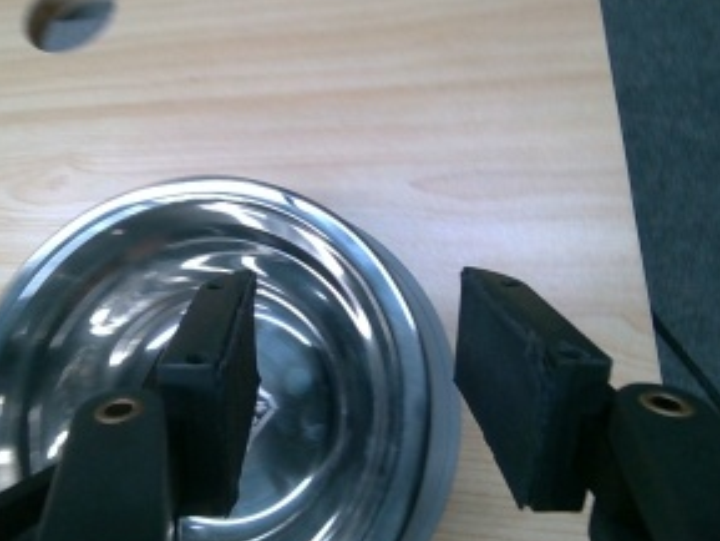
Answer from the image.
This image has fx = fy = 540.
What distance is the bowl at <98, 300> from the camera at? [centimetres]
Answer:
Roughly 16.6cm.
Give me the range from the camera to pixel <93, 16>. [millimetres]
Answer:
Roughly 262mm.
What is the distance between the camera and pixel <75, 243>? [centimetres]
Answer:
Roughly 15.5cm.
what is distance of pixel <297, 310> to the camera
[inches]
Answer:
Roughly 6.6in.
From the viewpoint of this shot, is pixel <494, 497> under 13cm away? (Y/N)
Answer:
N.
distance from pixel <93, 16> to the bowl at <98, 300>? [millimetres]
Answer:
Roughly 176mm.
